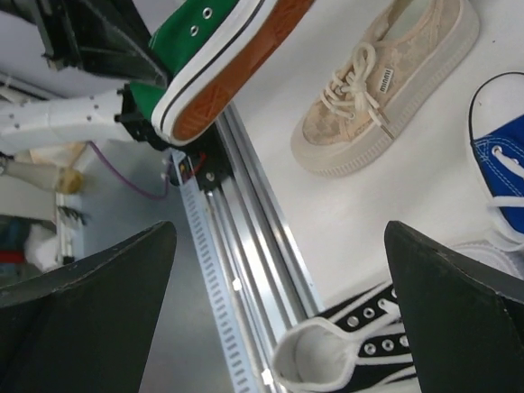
1. Looking at the picture, is the blue sneaker at (521, 120) down or up from the green sneaker at (239, 16)? Just say which.
[A] down
[B] up
[A] down
2. is the blue sneaker at (521, 120) on the right of the claw?
[A] No
[B] Yes
[B] Yes
3. Would a person carrying the blue sneaker at (521, 120) over to the green sneaker at (239, 16) have to move it toward the right or the left side of the photo?
[A] right
[B] left
[B] left
4. Which horizontal direction does the green sneaker at (239, 16) take toward the beige sneaker at (418, 41) in this image, right or left?
[A] left
[B] right
[B] right
